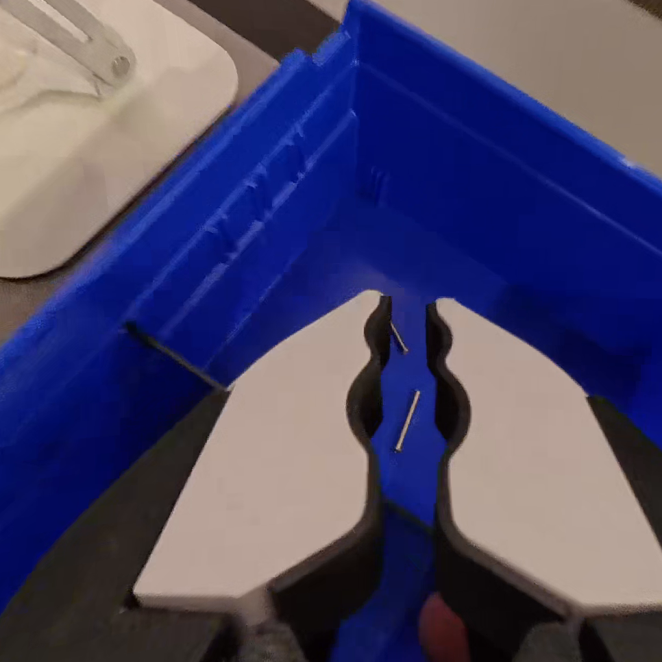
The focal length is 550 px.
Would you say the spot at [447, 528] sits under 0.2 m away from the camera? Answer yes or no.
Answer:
Yes.
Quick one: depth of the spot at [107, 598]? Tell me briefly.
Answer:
0.068 m or so.
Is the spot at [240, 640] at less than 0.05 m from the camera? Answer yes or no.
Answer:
No.
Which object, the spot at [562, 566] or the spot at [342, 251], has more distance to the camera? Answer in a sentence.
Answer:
I think the spot at [342, 251].
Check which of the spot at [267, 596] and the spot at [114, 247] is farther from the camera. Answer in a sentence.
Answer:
The spot at [114, 247] is deeper.
